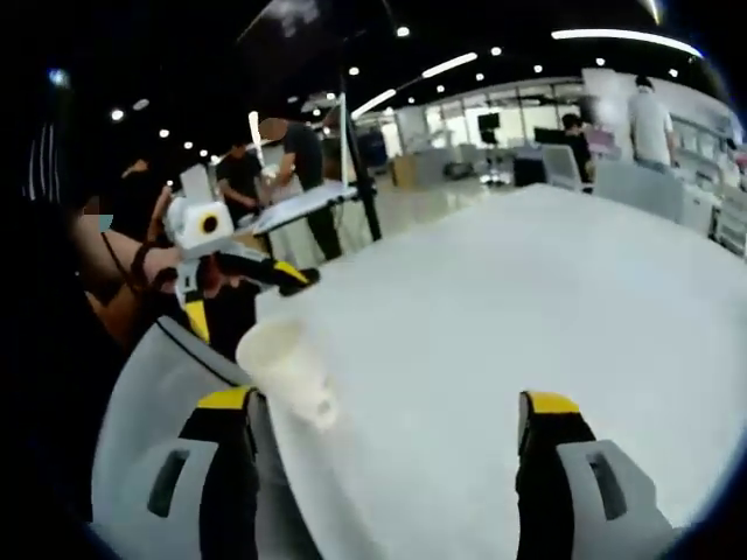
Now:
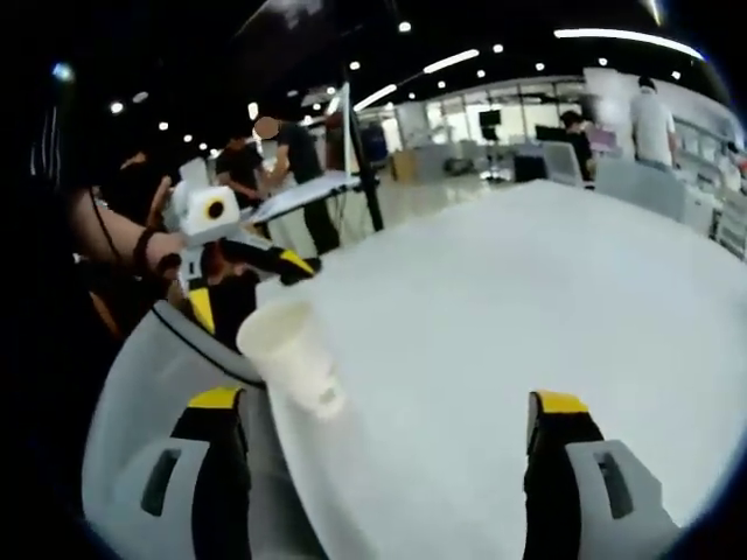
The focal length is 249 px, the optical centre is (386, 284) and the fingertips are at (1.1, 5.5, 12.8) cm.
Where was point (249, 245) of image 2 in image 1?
[244, 258]
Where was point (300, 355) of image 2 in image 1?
[296, 368]
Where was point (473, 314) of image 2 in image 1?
[468, 323]
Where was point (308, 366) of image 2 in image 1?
[305, 378]
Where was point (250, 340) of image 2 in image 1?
[248, 355]
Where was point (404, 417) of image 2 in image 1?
[398, 425]
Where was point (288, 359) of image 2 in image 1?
[285, 373]
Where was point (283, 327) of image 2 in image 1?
[278, 342]
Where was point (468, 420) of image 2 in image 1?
[462, 425]
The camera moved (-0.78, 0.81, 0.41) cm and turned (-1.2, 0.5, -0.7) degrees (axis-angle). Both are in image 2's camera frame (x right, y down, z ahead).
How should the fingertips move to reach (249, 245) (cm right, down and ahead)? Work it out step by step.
In image 1: (244, 258)
Lens distortion: too large to triangulate
Depth ≈ 26.6 cm
Right of the camera ≈ -16.7 cm
Down from the camera ≈ -4.7 cm
From the fingertips = (right, down, depth) - fingertips = (-16.7, -4.7, 26.6) - (1.1, 5.5, 12.8) = (-17.8, -10.2, 13.8) cm
Would the fingertips close on that exact spot? no
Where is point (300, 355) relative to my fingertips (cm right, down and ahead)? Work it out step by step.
In image 1: (296, 368)
Lens distortion: small
Corrected for the turn = (296, 368) rotated by (1.2, -0.5, 0.7) degrees = (293, 361)
Disparity in x = 293 - 300 = -7 px, too small to triangulate
Depth ≈ 17.3 cm
Right of the camera ≈ -6.4 cm
Down from the camera ≈ 5.3 cm
From the fingertips = (right, down, depth) - fingertips = (-6.4, 5.3, 17.3) - (1.1, 5.5, 12.8) = (-7.5, -0.2, 4.5) cm
Would the fingertips close on that exact spot? no
